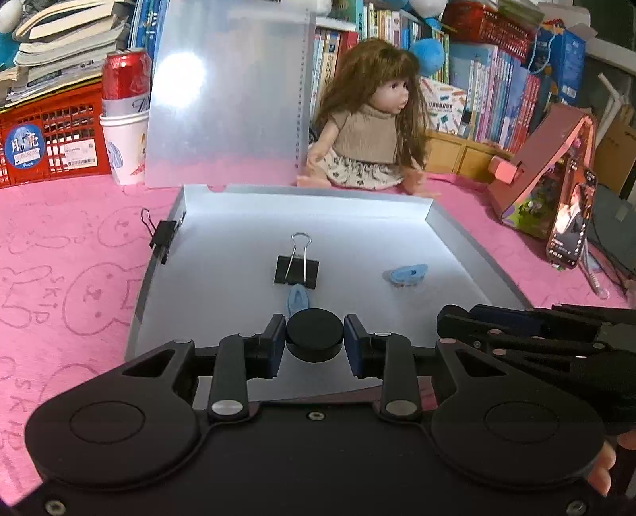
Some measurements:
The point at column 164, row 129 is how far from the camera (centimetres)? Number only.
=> 31.9
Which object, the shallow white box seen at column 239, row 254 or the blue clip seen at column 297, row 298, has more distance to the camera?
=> shallow white box
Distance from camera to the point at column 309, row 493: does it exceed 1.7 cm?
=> Yes.
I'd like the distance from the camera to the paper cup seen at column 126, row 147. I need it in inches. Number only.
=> 12.0
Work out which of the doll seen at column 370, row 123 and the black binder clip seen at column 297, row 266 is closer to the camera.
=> black binder clip
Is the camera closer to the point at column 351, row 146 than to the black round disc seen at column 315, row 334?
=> No.
